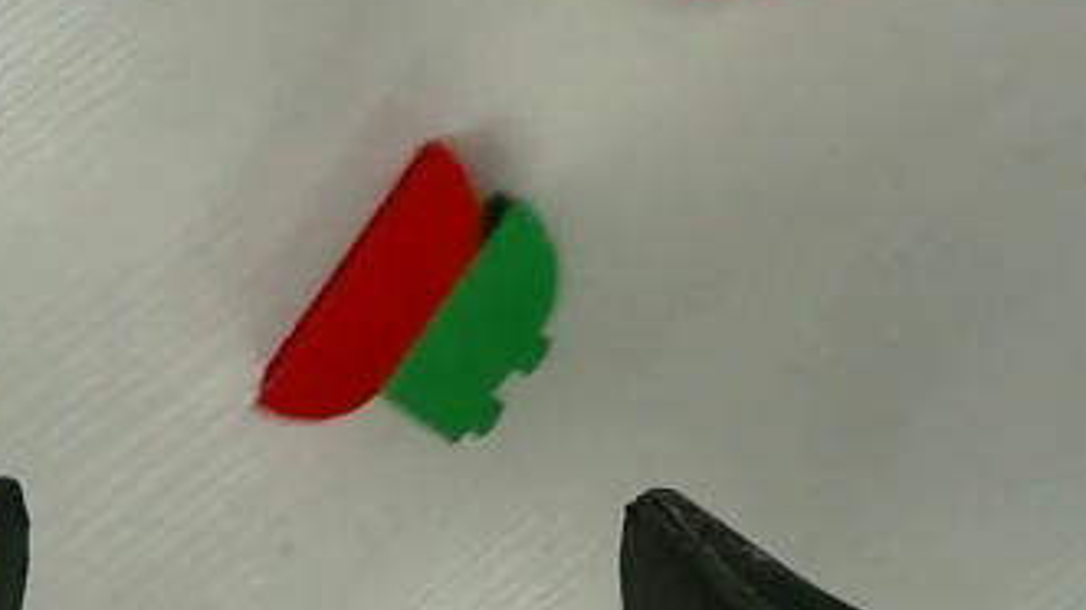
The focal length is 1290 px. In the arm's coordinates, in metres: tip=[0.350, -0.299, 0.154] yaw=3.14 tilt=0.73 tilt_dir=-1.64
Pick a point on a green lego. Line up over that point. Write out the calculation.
Green lego: at (487, 339)
Where the gripper would land: (303, 374)
Error right in the image ≈ 0.036 m
Error up in the image ≈ 0.007 m
Image right, in the arm's axes = (cos(yaw), sin(yaw)) = (cos(3.14), sin(3.14)) = (-1.000, 0.002)
Image up, in the arm's axes = (-sin(yaw), cos(yaw)) = (-0.002, -1.000)
Move = error right · image right + error up · image up = 0.036 · (-1.000, 0.002) + 0.007 · (-0.002, -1.000) = (-0.036, -0.007) m
Target = tip + move = (0.350, -0.299) + (-0.036, -0.007) = (0.314, -0.306) m
Distance to move = √((-0.036)² + (-0.007)²) = 0.037 m
Lined up already (within 0.02 m)? 0.037 ≥ 0.02, so no
